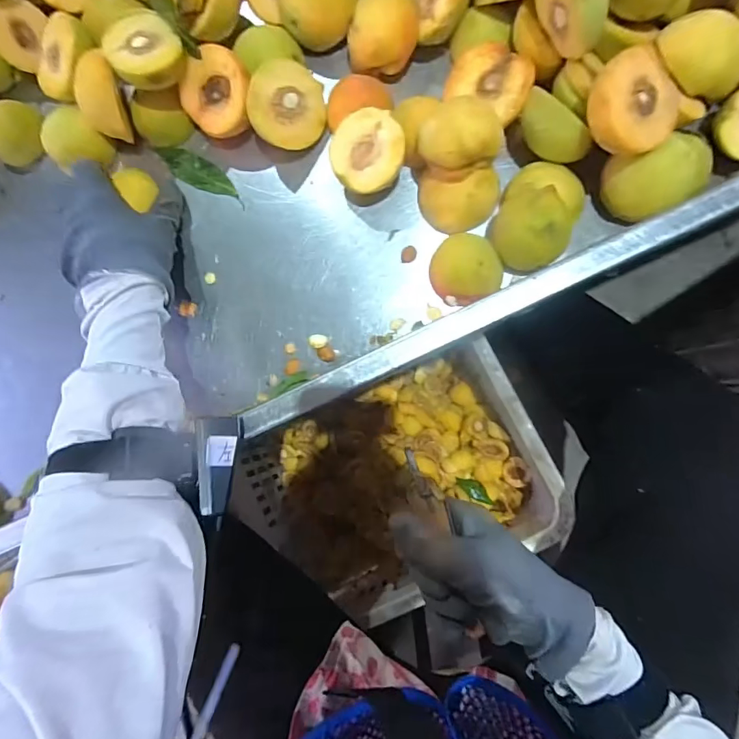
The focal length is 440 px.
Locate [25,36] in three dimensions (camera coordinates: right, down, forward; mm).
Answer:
(-325, -316, 421)

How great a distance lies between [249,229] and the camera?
0.414 metres

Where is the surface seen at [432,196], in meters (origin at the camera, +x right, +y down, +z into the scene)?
(0.053, -0.144, 0.370)

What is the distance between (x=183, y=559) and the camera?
24.6 centimetres

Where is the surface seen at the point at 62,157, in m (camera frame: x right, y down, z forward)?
(-0.288, -0.198, 0.417)

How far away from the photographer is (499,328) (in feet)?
2.485

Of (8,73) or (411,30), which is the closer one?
(411,30)

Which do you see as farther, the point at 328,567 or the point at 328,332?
the point at 328,567

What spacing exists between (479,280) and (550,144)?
0.377ft

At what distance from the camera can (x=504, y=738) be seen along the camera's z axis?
0.341 meters

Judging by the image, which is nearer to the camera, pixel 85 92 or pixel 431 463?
pixel 85 92

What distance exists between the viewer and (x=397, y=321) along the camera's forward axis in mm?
389

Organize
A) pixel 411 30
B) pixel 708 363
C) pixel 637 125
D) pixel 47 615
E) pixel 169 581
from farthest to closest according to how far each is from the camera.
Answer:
pixel 708 363, pixel 411 30, pixel 637 125, pixel 169 581, pixel 47 615

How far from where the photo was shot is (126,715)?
0.192 meters

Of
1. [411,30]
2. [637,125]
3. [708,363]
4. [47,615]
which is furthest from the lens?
[708,363]

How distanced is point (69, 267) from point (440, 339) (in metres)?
0.304

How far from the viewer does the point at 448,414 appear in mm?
593

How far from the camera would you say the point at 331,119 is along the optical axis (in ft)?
1.286

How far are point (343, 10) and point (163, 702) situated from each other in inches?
19.85

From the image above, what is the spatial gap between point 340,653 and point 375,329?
296mm

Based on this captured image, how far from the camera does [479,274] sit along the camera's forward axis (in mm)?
357

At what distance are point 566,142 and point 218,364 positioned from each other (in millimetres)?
340

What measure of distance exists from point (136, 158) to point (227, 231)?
0.121 metres
